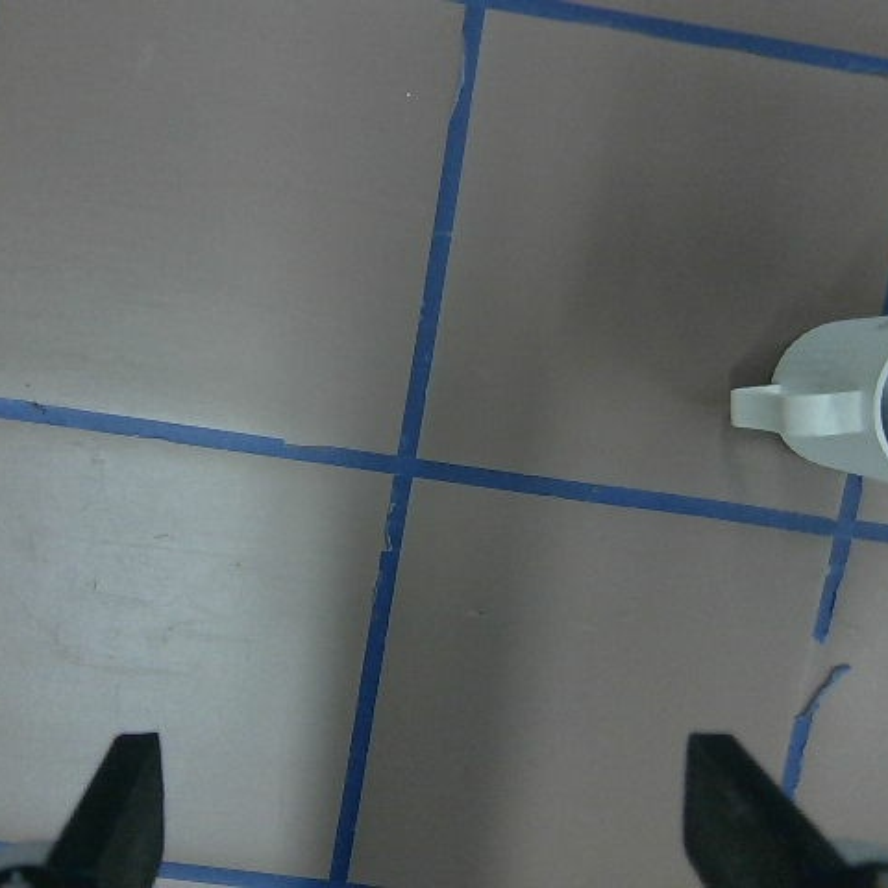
Right now, the cup at (866, 398) is 29.6 cm from the gripper tips.
